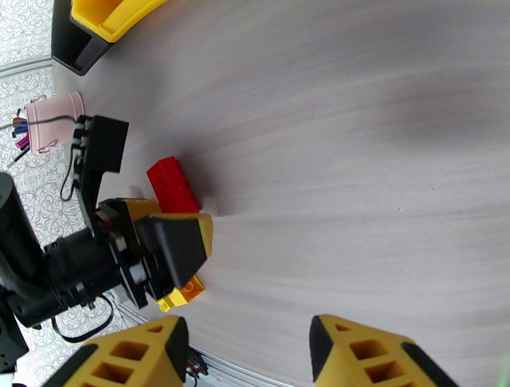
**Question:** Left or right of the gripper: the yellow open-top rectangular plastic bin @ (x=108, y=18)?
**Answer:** The answer is left.

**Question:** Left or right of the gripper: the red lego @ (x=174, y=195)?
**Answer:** The answer is left.

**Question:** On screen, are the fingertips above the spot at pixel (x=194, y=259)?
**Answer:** No.

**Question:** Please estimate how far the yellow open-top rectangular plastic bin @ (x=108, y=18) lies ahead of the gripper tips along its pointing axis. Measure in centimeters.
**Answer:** 19.3 cm in the pointing direction.

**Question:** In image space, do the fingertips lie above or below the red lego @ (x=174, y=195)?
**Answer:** In the photo, the fingertips are below the red lego @ (x=174, y=195).

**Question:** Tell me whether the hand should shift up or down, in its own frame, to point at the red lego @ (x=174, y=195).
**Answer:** Shift down.

